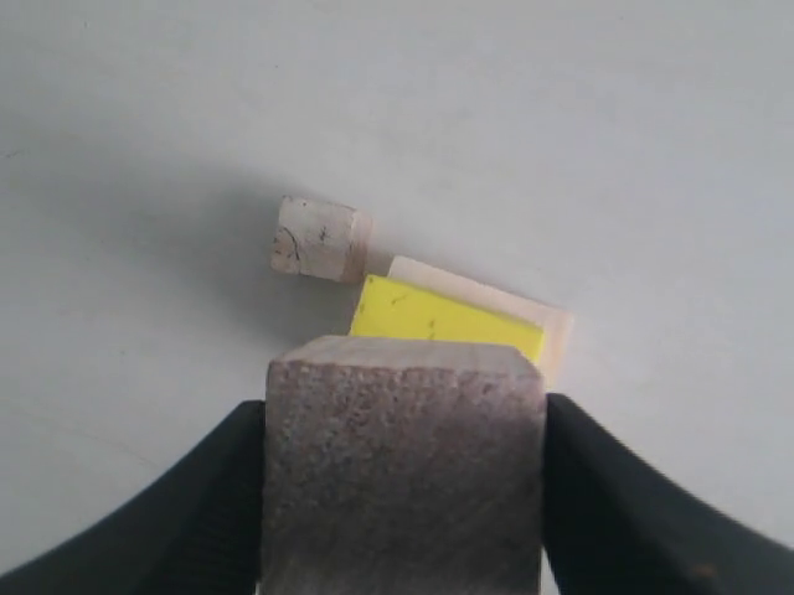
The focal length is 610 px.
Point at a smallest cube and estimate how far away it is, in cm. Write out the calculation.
Location: (320, 241)
Opposite edges: (277, 232), (367, 247)
Apparent size = √((367 − 277)² + (247 − 232)²) = 91 px
Actual size ≈ 5.0 cm
Distance from the camera = focal length × actual size ÷ apparent size = 610 × 5.0 ÷ 91 = 33.5 cm
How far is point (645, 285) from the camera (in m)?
0.32
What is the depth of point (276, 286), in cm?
36.1
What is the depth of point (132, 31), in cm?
39.0
